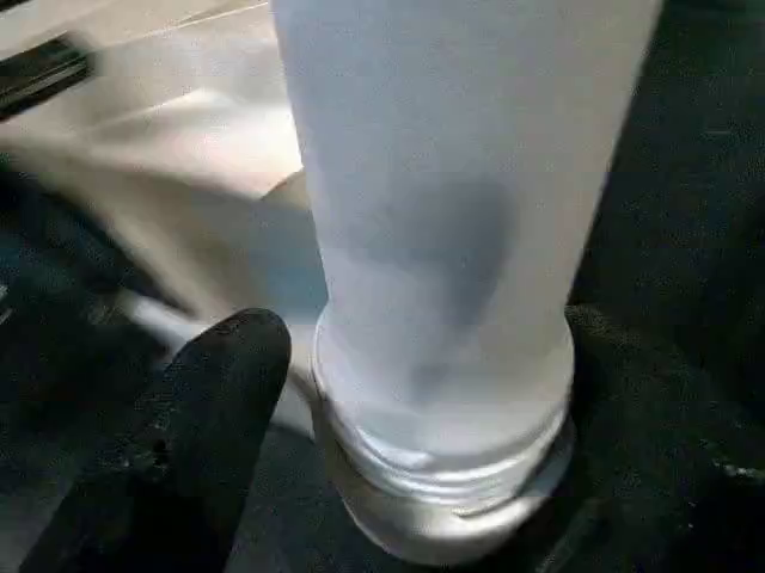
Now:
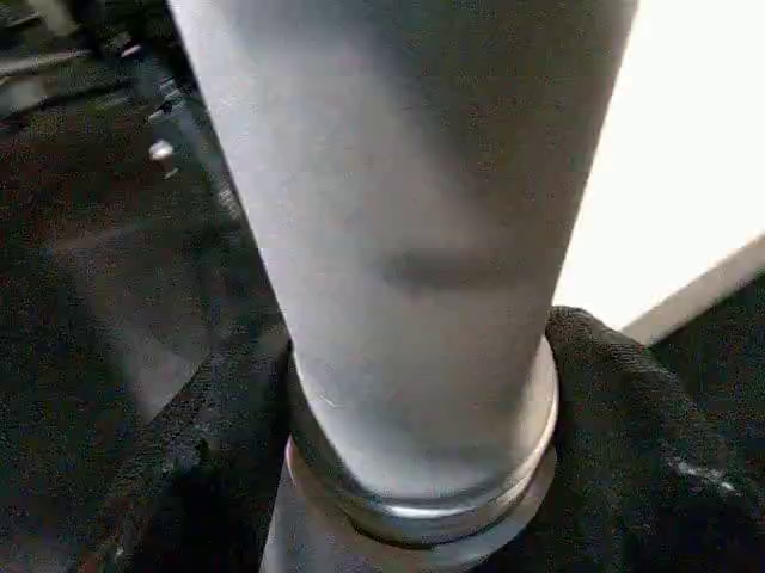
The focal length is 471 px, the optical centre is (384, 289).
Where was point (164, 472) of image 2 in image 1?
on the gripper
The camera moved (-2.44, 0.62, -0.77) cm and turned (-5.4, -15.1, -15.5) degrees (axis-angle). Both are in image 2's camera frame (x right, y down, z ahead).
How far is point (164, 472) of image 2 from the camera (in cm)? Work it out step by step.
Same point in image 1: it moves with the camera, so can't triangulate
Estimated depth ~ 5.8 cm
